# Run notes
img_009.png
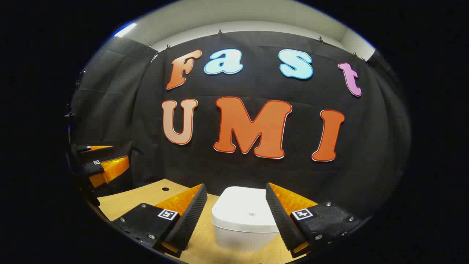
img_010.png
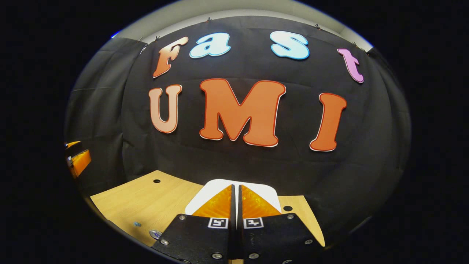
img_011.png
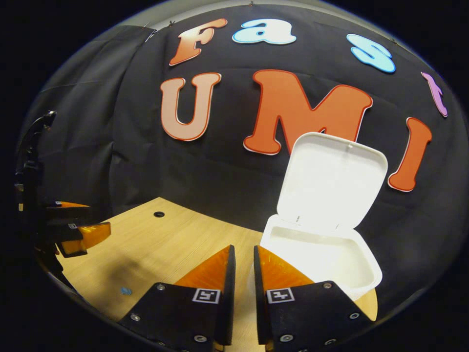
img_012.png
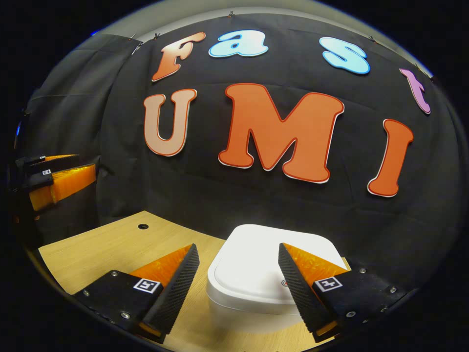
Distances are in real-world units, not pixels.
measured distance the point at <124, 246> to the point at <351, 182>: 818 millimeters
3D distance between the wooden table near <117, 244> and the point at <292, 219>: 659 millimeters
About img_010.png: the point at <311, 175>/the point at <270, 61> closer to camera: The point at <270, 61>
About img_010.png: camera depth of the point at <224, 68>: 403 millimeters
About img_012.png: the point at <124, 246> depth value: 429 millimeters
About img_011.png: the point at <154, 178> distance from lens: 724 millimeters
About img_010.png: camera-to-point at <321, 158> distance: 415 millimeters
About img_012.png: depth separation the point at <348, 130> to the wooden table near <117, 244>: 97 millimeters
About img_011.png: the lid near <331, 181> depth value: 225 millimeters
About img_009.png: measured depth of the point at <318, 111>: 417 millimeters
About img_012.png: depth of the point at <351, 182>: 365 millimeters
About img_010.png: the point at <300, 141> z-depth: 421 millimeters
